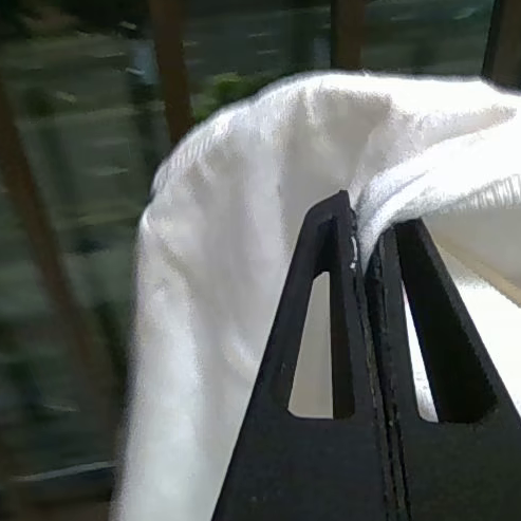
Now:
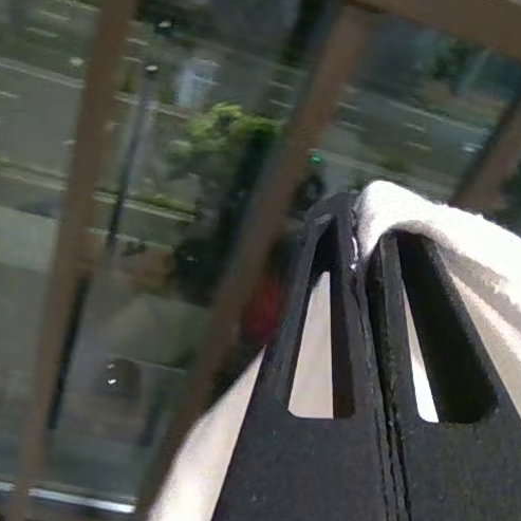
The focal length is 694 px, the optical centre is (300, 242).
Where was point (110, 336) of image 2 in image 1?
[123, 293]
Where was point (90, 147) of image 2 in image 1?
[11, 132]
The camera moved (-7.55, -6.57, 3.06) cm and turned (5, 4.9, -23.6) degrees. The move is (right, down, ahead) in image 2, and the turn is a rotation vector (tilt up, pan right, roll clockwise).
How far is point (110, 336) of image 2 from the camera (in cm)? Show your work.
Same point in image 1: (123, 293)
Lens distortion: small
With the camera's turn undone = (123, 293) rotated by (-5, -4.9, 23.6) degrees = (40, 265)
Shift in y = 265 - 336 = -71 px
Pixels from centre = 265 - 242 = 23 px
Depth = (focal length * move down - pixels from centre * move ahead) / shift = (694 * (-6.57) - 23 * 3.06) / (-71) = (-4559.58 - 70.38) / (-71) = -4629.96 / (-71) = 65.2 cm
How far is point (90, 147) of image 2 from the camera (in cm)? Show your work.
Same point in image 1: (11, 132)
Lens distortion: small
With the camera's turn undone = (11, 132) rotated by (-5, -4.9, 23.6) degrees = (4, 69)
Shift in x = 4 - 90 = -86 px
Pixels from centre = 4 - 300 = -296 px
Depth = (focal length * move right - pixels from centre * move ahead) / shift = (694 * (-7.55) - (-296) * 3.06) / (-86) = (-5239.7 - (-905.76)) / (-86) = -4333.94 / (-86) = 50.4 cm
